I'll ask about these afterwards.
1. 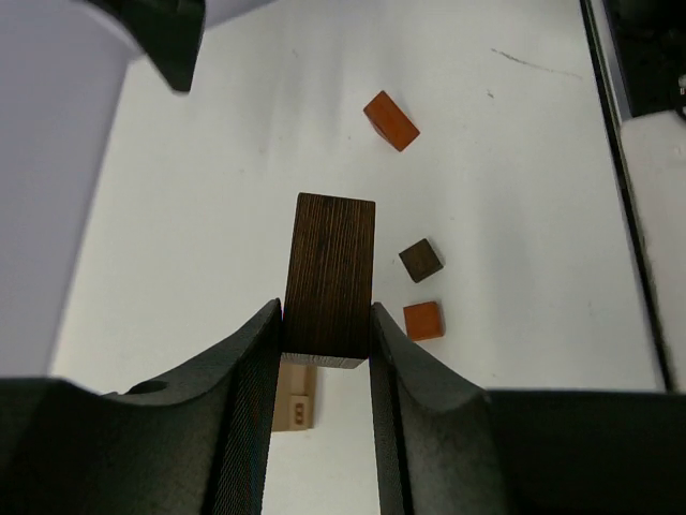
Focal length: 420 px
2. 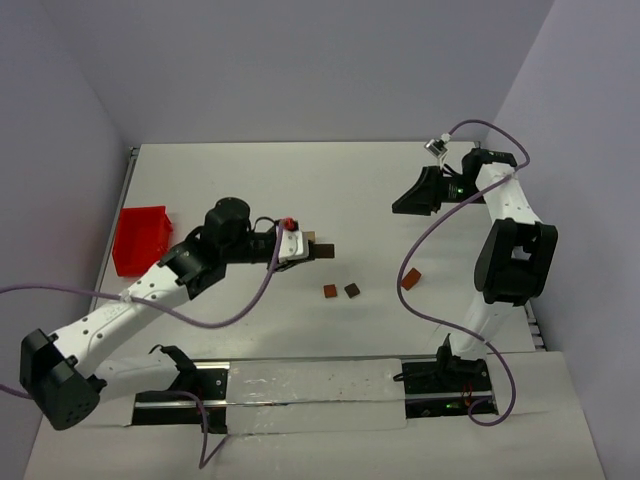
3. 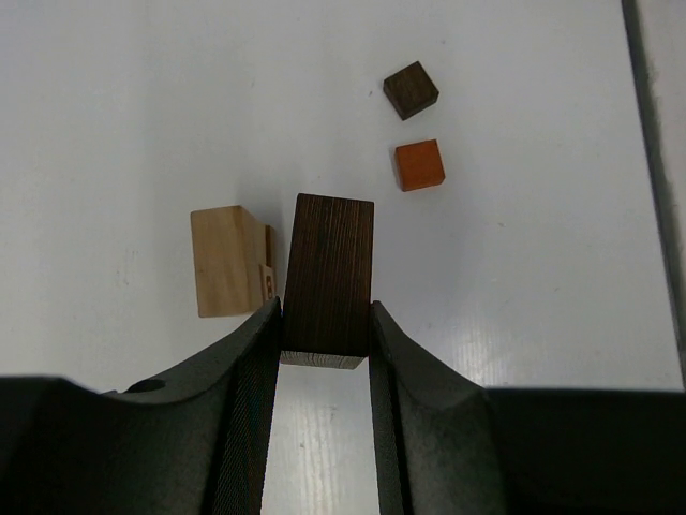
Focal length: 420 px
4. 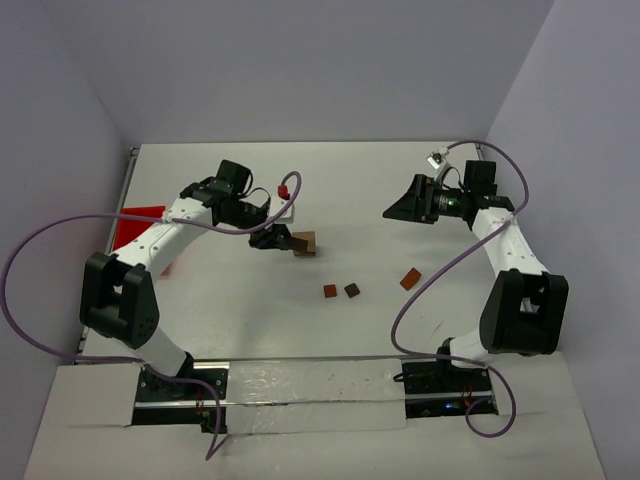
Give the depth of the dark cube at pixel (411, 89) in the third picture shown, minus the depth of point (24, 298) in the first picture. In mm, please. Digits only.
-260

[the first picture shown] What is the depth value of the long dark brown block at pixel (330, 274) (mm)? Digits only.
148

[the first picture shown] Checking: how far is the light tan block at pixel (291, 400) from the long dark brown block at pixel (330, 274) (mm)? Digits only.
252

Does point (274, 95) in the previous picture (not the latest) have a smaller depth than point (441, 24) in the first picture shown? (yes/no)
yes

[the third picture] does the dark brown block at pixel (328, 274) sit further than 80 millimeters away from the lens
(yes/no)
yes

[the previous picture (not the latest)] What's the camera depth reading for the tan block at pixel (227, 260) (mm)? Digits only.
229

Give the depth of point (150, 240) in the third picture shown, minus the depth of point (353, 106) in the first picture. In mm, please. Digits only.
-185

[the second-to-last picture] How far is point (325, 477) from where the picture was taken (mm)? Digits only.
287

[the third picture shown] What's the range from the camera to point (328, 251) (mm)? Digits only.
151

